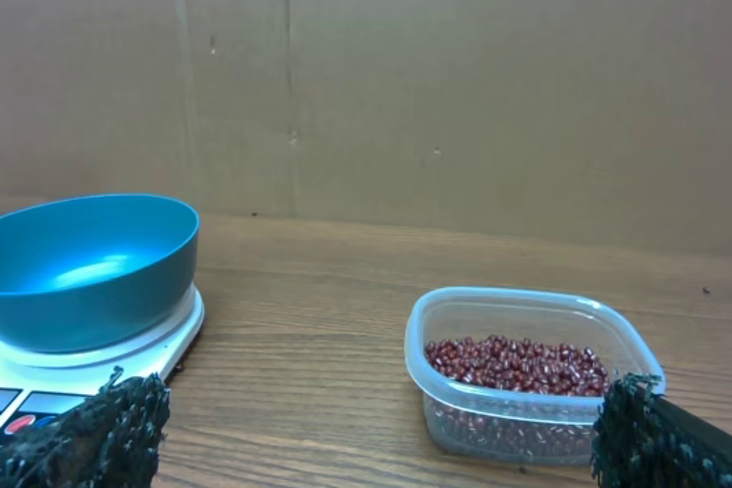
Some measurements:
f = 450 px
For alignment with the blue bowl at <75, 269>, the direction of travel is left.
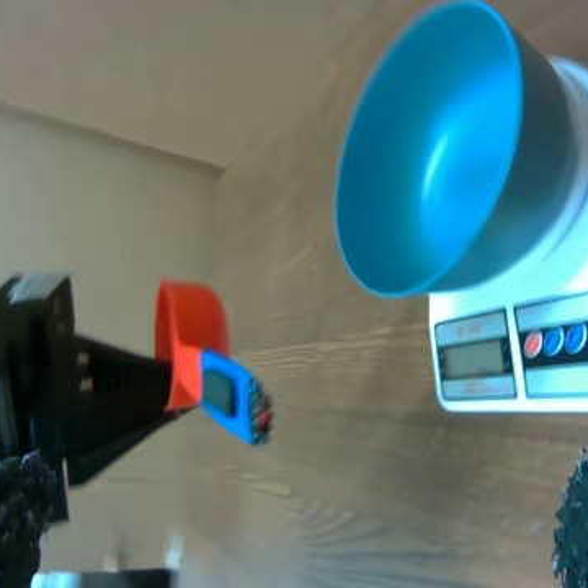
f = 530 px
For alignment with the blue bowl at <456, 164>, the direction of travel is right.
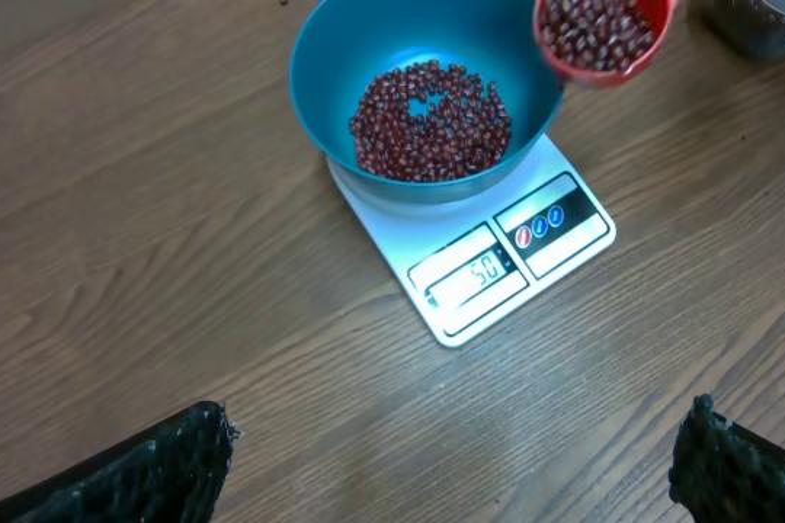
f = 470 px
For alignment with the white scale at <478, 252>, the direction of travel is right.
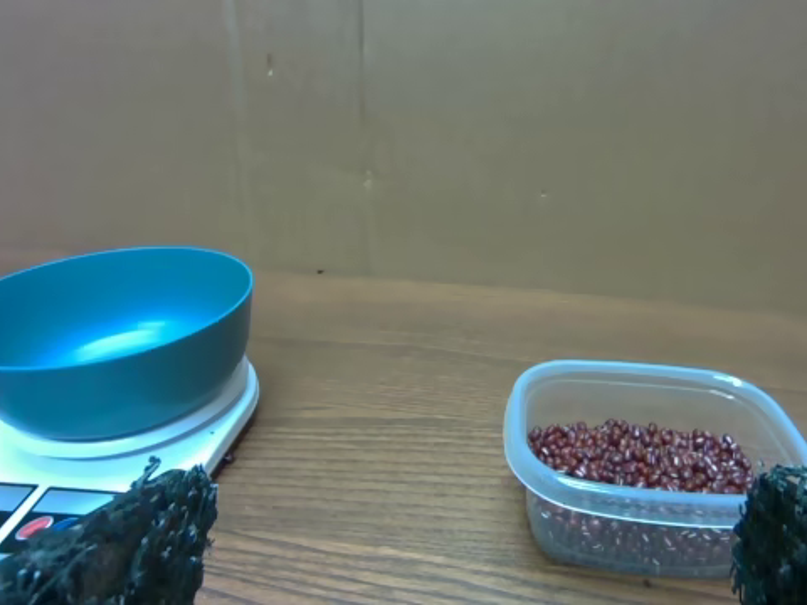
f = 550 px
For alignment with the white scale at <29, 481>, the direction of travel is left.
